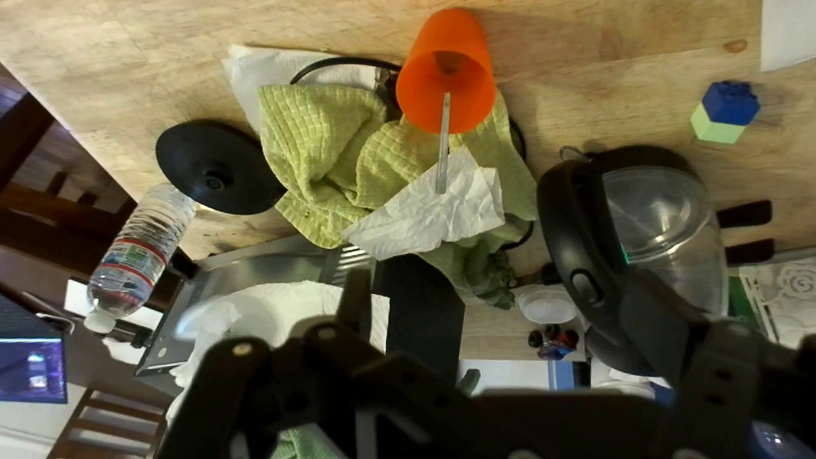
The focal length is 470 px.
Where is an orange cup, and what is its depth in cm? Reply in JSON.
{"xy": [446, 65], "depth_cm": 41.2}
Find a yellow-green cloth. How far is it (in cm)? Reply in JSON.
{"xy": [347, 158], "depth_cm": 47.8}
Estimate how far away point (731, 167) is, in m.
0.48
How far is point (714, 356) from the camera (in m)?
0.10
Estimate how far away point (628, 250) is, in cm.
51.8
